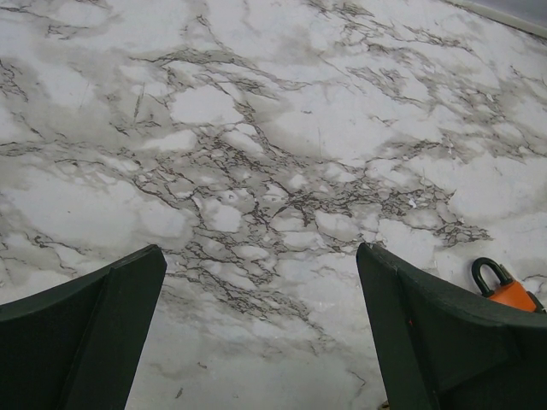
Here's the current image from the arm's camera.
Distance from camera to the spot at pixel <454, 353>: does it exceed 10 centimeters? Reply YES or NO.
NO
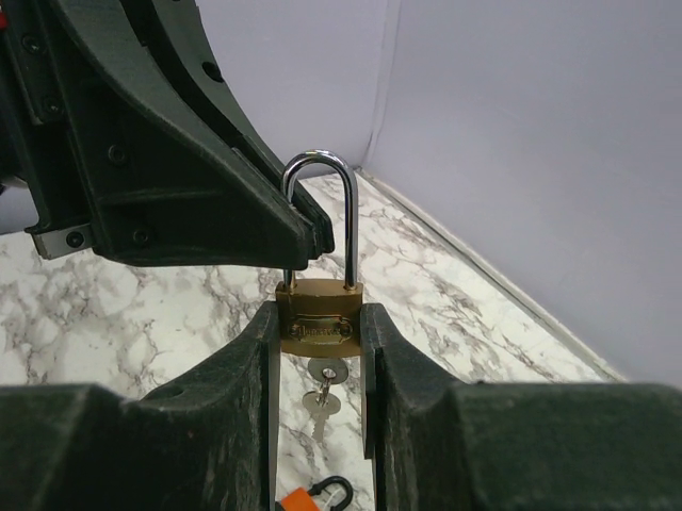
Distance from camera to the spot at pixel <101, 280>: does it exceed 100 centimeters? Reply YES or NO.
NO
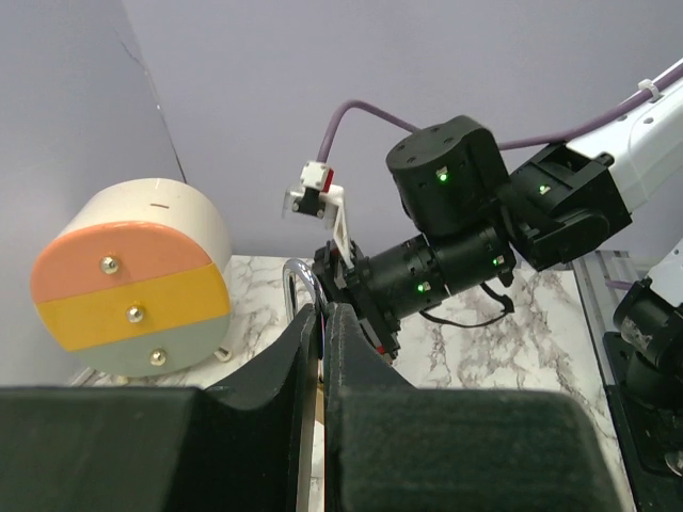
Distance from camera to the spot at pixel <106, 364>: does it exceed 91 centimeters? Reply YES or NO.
NO
